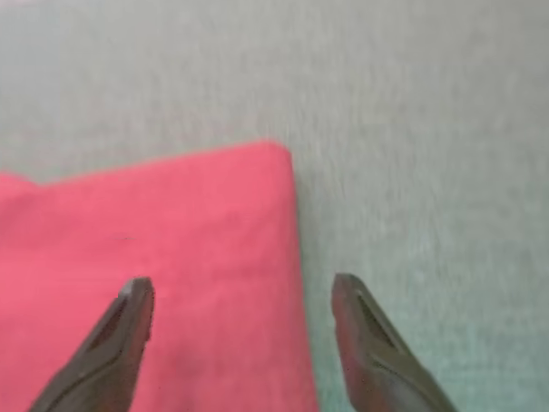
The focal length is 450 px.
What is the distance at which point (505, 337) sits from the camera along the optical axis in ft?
0.47

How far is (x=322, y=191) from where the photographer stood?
184 mm

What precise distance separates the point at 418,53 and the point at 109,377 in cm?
20.1

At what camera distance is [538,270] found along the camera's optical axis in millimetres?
153

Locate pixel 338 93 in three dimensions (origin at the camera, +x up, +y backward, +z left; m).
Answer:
(0.051, -0.214, -0.029)

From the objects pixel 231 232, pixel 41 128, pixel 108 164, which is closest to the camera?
pixel 231 232

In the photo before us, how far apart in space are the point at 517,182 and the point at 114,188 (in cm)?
14.9

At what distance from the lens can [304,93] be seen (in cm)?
21.8

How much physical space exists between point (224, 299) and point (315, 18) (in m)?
0.18

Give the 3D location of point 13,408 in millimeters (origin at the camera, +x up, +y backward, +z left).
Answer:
(-62, -125, 80)

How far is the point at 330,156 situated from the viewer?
19.3 centimetres

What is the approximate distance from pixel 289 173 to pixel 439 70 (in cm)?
9.4

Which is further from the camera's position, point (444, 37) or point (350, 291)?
point (444, 37)

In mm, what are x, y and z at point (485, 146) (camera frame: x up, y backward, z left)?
(23, -184, -82)

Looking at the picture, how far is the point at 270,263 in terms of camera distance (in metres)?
0.14

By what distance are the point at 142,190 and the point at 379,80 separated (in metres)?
0.12

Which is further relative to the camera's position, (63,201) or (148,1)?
(148,1)

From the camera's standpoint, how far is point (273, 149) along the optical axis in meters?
0.17

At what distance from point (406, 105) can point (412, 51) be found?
3.6 centimetres

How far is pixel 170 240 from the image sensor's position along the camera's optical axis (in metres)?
0.15

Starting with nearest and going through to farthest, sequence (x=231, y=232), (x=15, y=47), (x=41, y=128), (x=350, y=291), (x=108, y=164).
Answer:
1. (x=350, y=291)
2. (x=231, y=232)
3. (x=108, y=164)
4. (x=41, y=128)
5. (x=15, y=47)

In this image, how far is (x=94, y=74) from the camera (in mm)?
261

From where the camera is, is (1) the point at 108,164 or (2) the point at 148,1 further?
(2) the point at 148,1
